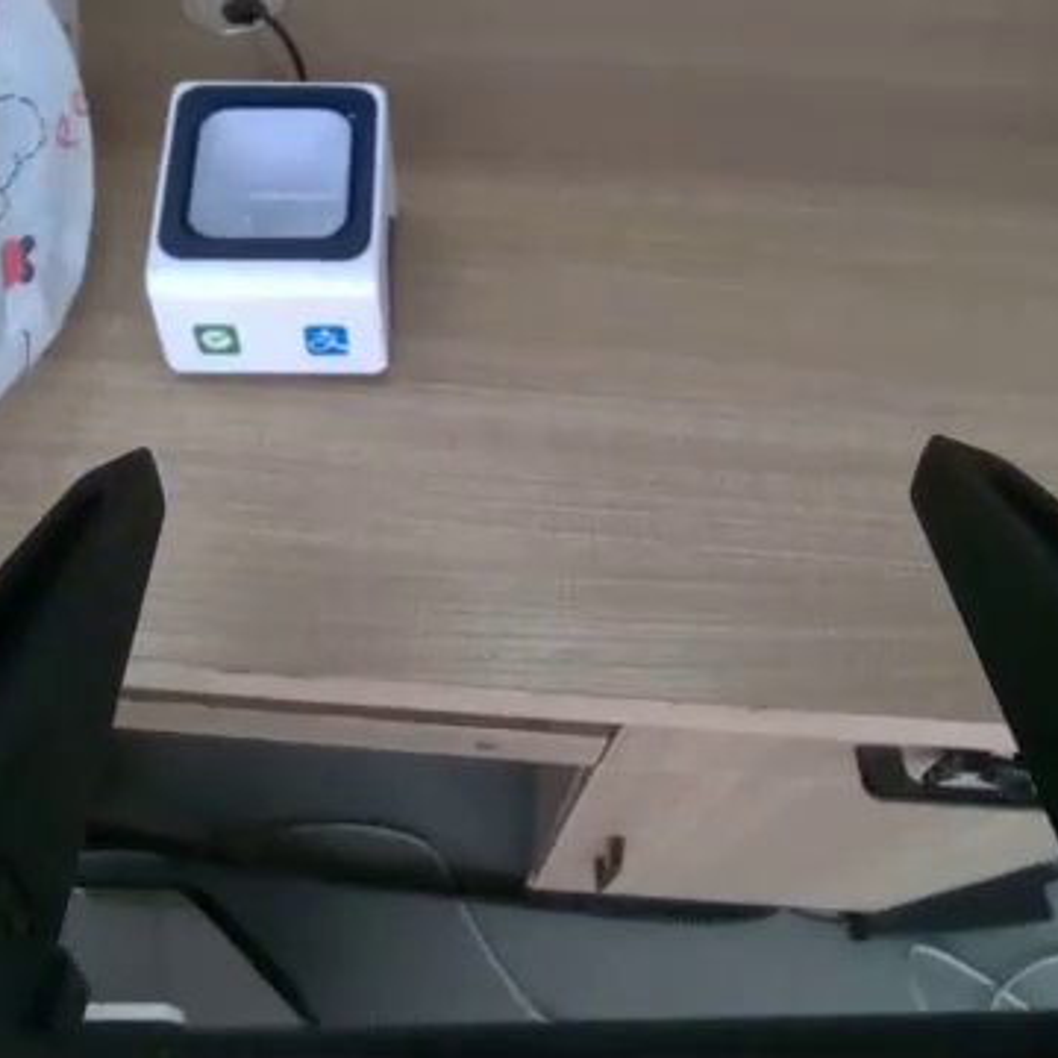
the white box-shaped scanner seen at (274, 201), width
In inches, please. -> It's about 4 in across.
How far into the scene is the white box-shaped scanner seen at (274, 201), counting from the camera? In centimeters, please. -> Somewhere near 39 cm.
